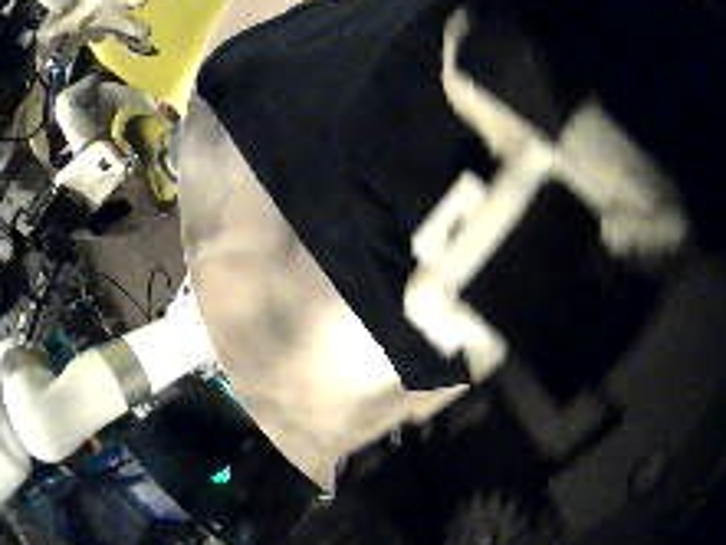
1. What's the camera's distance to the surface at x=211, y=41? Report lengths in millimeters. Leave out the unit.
149
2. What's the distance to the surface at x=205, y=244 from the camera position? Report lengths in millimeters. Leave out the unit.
216
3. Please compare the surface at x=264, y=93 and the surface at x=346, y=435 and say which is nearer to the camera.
surface at x=264, y=93
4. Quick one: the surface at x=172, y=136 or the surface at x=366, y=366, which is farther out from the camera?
surface at x=172, y=136
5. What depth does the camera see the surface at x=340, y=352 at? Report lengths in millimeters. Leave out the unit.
199
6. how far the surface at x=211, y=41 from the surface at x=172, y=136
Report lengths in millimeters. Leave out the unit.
1248
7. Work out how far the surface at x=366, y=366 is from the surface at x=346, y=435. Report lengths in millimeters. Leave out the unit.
97
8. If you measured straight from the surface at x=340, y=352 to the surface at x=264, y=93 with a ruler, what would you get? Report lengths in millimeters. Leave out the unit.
210
